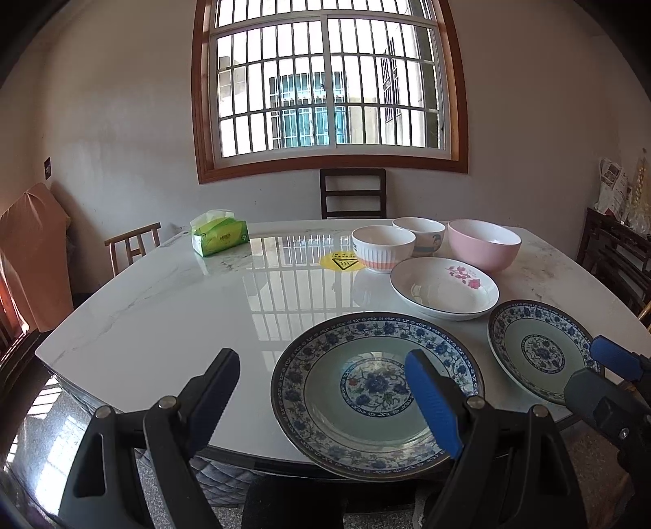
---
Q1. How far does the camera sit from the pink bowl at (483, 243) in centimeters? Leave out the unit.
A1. 33.3

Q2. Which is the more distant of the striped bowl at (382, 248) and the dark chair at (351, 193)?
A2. dark chair

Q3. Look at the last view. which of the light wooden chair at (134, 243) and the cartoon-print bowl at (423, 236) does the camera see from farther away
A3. light wooden chair

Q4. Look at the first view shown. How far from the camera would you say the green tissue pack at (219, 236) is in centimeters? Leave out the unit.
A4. 56.4

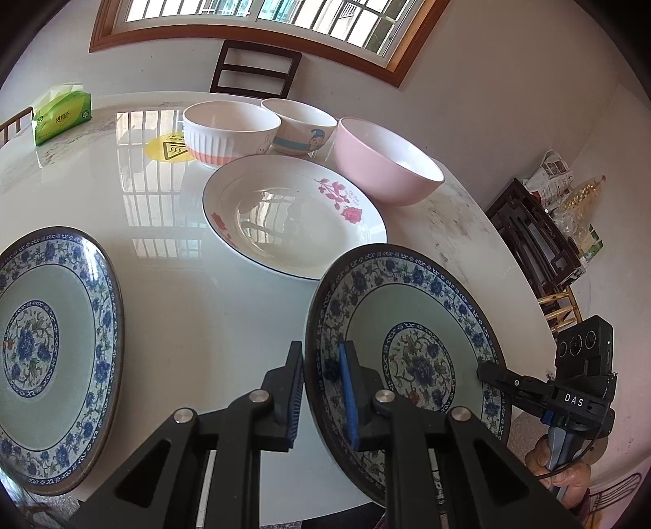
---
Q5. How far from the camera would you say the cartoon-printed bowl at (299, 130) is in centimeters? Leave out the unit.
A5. 27.1

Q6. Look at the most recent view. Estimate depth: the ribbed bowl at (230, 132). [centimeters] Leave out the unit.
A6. 19.4

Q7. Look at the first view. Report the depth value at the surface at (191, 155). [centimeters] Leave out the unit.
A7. 115.8

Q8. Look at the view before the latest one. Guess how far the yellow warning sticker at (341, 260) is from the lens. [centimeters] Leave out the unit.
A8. 48.7

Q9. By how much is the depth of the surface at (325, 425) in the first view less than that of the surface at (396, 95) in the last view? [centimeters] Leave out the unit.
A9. 78.5

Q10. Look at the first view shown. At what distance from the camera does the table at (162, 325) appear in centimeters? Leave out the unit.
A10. 32.3

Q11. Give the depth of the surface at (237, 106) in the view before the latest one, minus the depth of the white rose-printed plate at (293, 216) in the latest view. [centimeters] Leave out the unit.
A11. 96.9

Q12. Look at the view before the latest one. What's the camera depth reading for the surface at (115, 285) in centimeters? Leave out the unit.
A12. 46.0

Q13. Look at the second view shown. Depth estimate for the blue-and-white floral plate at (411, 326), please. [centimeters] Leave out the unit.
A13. 18.1

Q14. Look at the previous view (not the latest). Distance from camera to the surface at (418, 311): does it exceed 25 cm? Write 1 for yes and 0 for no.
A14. 1

